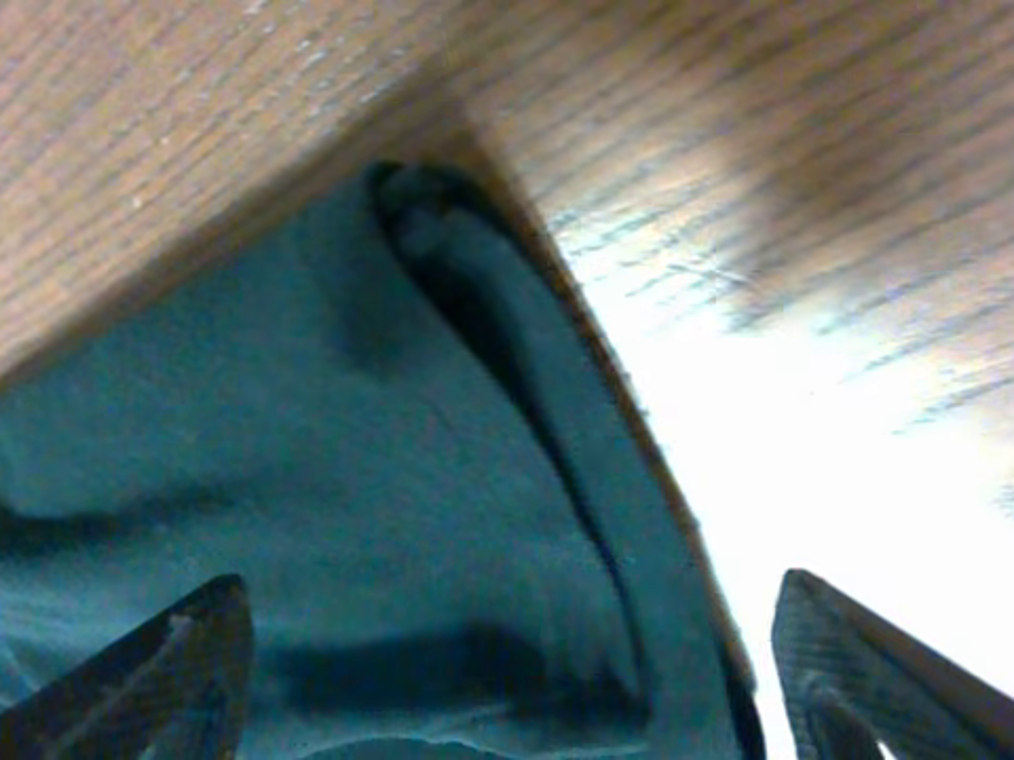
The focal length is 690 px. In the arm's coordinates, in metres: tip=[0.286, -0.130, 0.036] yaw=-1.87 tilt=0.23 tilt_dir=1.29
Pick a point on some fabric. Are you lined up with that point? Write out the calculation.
Fabric: pixel (336, 433)
Going straight down, the gripper lands at: (555, 473)
Gap right in the image ≈ -0.045 m
Gap up in the image ≈ 0.003 m
Image right, in the arm's axes = (cos(yaw), sin(yaw)) = (cos(-1.87), sin(-1.87)) = (-0.295, -0.956)
Image up, in the arm's axes = (-sin(yaw), cos(yaw)) = (0.956, -0.295)
Move = gap right * image right + gap up * image up = -0.045 * (-0.295, -0.956) + 0.003 * (0.956, -0.295) = (0.016, 0.042) m
New position = tip + move = (0.286, -0.130) + (0.016, 0.042) = (0.302, -0.088) m
Length of the move = sqrt(0.016^2 + 0.042^2) = 0.045 m
Lined up (within 0.02 m)? 0.045 >= 0.02, so no
